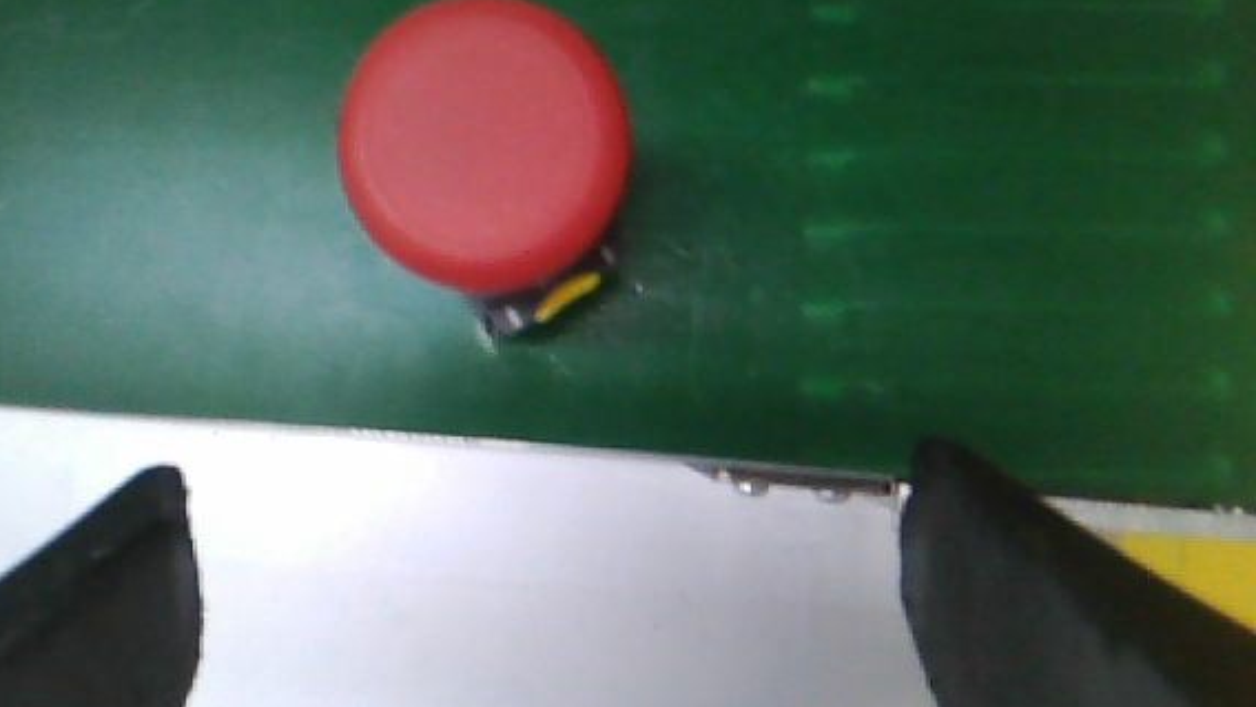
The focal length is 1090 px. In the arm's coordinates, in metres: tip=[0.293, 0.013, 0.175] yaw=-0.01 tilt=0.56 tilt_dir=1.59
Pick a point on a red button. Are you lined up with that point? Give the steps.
Red button: pixel (486, 123)
Where the gripper would land: (575, 492)
Error right in the image ~ -0.008 m
Error up in the image ~ 0.048 m
Image right, in the arm's axes = (cos(yaw), sin(yaw)) = (cos(-0.01), sin(-0.01)) = (1.000, -0.010)
Image up, in the arm's axes = (-sin(yaw), cos(yaw)) = (0.010, 1.000)
Move = error right * image right + error up * image up = -0.008 * (1.000, -0.010) + 0.048 * (0.010, 1.000) = (-0.008, 0.048) m
Goal = tip + move = (0.293, 0.013) + (-0.008, 0.048) = (0.285, 0.061) m
Length of the move = sqrt((-0.008)**2 + 0.048**2) = 0.049 m
Lined up (within 0.02 m)? 0.049 >= 0.02, so no
